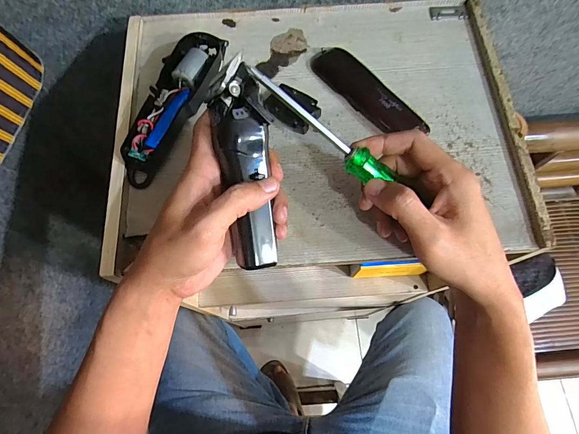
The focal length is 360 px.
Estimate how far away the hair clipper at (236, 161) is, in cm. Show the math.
Edges: (229, 60), (268, 267)
True span ≈ 16.8 cm
Apparent span = sqrt((268 - 229)^2 + (267 - 60)^2) = 211 px
Distance from the camera = focal length * true span / apparent span = 360 * 16.8 / 211 = 28.7 cm
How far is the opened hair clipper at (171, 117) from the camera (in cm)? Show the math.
Edges: (208, 33), (130, 185)
True span ≈ 16.8 cm
Apparent span = sqrt((208 - 130)^2 + (185 - 33)^2) = 171 px
Distance from the camera = focal length * true span / apparent span = 360 * 16.8 / 171 = 35.4 cm
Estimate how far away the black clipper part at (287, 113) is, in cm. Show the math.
Edges: (269, 94), (309, 128)
True span ≈ 5.4 cm
Apparent span = sqrt((309 - 269)^2 + (128 - 94)^2) = 52 px
Distance from the camera = focal length * true span / apparent span = 360 * 5.4 / 52 = 37.4 cm
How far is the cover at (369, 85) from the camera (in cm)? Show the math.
Edges: (328, 47), (426, 133)
True span ≈ 13.4 cm
Apparent span = sqrt((426 - 328)^2 + (133 - 47)^2) = 130 px
Distance from the camera = focal length * true span / apparent span = 360 * 13.4 / 130 = 37.1 cm
